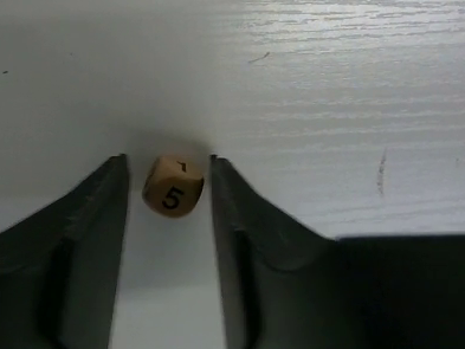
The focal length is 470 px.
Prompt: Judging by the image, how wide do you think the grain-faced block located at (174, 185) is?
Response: 0.017 metres.

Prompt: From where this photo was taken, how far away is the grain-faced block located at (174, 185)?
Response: 0.143 metres.

